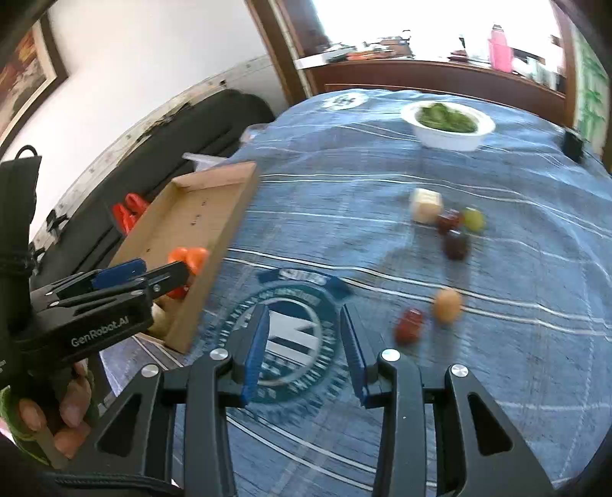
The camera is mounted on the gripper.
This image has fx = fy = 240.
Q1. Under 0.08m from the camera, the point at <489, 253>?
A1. No

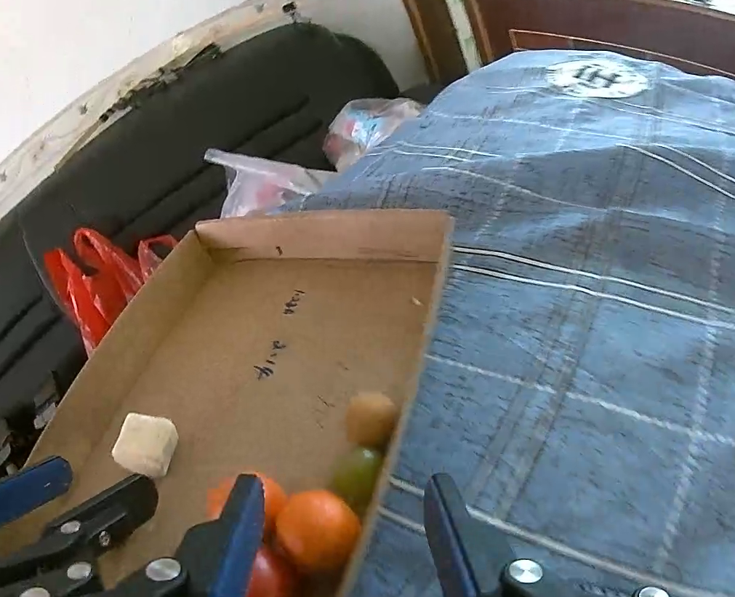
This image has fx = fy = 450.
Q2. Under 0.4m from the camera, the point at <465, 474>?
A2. Yes

